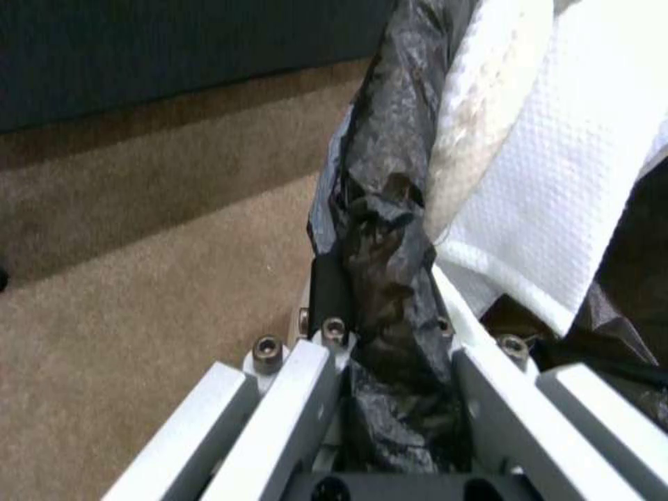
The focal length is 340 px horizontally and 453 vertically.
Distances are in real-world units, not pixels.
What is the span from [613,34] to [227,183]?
45.6 centimetres

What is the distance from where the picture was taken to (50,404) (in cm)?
34.8

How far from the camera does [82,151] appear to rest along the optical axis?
17.86 inches

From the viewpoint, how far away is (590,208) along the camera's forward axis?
5.82 inches

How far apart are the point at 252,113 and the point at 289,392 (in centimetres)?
53.6

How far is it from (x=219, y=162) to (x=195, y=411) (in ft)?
1.557

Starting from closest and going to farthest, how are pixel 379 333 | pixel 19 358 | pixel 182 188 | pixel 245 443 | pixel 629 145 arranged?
pixel 245 443
pixel 379 333
pixel 629 145
pixel 19 358
pixel 182 188

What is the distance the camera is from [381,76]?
108 mm

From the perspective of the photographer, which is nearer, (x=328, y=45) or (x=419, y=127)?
(x=419, y=127)

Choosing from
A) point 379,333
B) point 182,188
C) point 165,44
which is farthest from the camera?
point 182,188

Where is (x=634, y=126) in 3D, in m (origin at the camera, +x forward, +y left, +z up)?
(0.130, -0.117, 0.036)

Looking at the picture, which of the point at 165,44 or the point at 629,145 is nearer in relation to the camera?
the point at 629,145

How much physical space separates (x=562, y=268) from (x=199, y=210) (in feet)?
1.416

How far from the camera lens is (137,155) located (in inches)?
18.69

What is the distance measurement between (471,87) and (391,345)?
0.242 ft

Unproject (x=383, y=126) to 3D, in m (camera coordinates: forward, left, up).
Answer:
(0.104, -0.016, 0.028)

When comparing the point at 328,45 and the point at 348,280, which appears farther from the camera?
the point at 328,45

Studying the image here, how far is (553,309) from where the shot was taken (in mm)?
174

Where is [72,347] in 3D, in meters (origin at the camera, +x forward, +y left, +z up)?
(0.371, 0.288, -0.082)

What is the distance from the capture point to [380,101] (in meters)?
0.106

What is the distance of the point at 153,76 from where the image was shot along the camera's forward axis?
0.903 ft

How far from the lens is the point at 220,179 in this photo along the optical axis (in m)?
0.500

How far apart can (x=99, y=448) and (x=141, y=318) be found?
0.109 m
